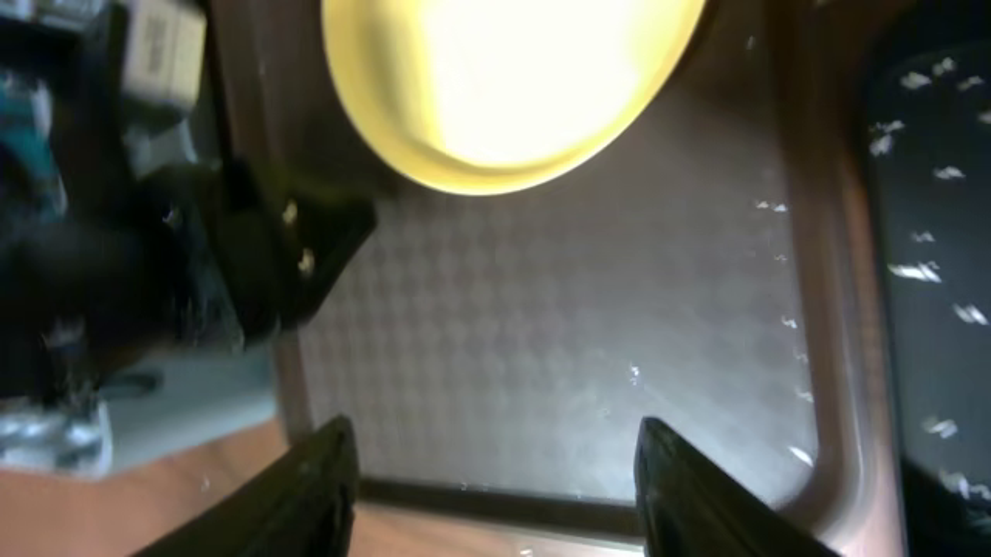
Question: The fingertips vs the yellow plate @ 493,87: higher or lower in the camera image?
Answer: Lower.

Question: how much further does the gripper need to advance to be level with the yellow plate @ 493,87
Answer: 17.7 centimetres.

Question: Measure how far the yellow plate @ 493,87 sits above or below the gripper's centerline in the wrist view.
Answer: Up by 5.4 centimetres.

